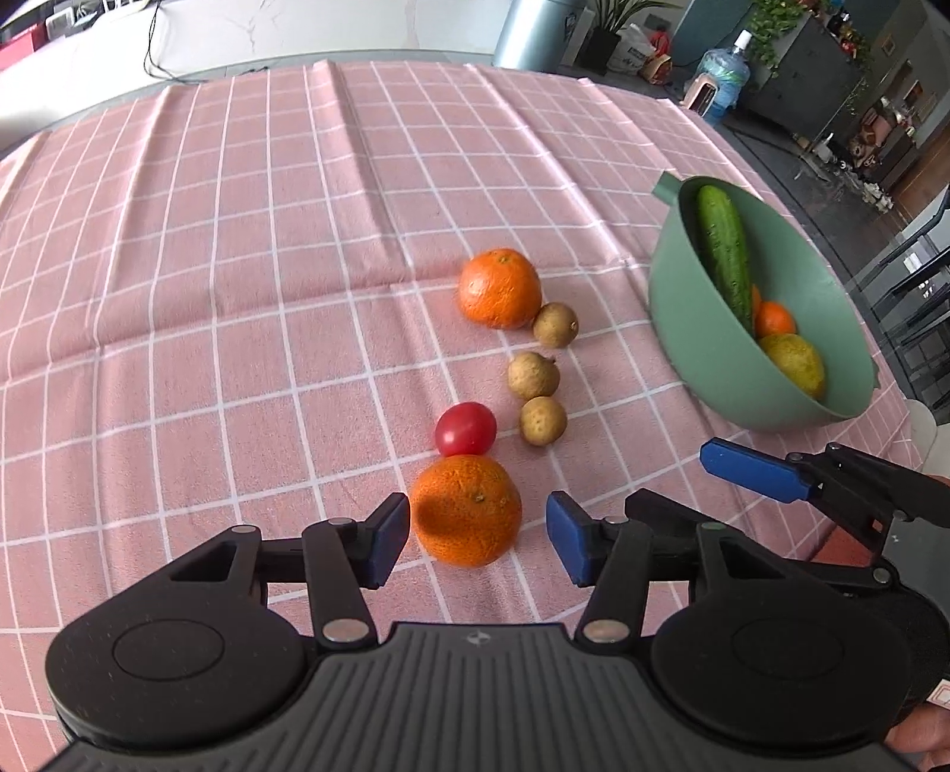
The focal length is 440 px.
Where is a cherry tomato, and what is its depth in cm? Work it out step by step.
Position in the image: (465, 427)
Edge pixels: (434, 430), (497, 427)
Span in the image = sqrt((497 - 434)**2 + (430 - 427)**2) = 63 px
Physical span ~ 2.8 cm
Depth = focal length * physical span / span in the image = 440 * 2.8 / 63 = 19.6 cm
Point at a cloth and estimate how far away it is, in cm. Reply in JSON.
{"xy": [237, 237], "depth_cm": 23.3}
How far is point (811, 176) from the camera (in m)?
2.076
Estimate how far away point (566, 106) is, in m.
0.420
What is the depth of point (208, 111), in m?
0.285
